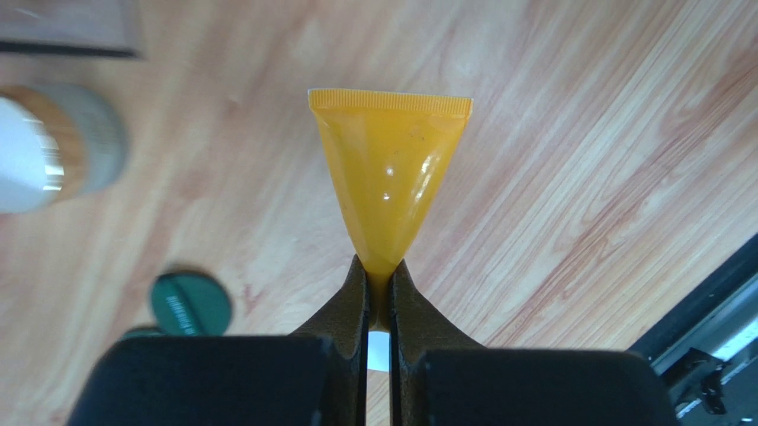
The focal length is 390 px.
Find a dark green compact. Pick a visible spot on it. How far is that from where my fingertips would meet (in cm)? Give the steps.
Where the fingertips would meet: pixel (382, 266), depth ≈ 14.9 cm
Dark green compact: pixel (189, 304), depth ≈ 22.9 cm
Ahead = object depth - fingertip depth = 22.9 - 14.9 = 8.0 cm
Right of the fingertips ≈ -11.6 cm
Down from the fingertips ≈ 3.3 cm
Straight-line distance = √(ahead² + right² + down²) = √(8.0² + (-11.6)² + 3.3²) = 14.5 cm
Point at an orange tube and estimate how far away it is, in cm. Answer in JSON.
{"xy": [388, 173], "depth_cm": 10.7}
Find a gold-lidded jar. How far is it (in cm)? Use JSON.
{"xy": [67, 152], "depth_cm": 17.0}
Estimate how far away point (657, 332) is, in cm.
22.0
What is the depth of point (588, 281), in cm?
21.2
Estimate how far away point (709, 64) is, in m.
0.172
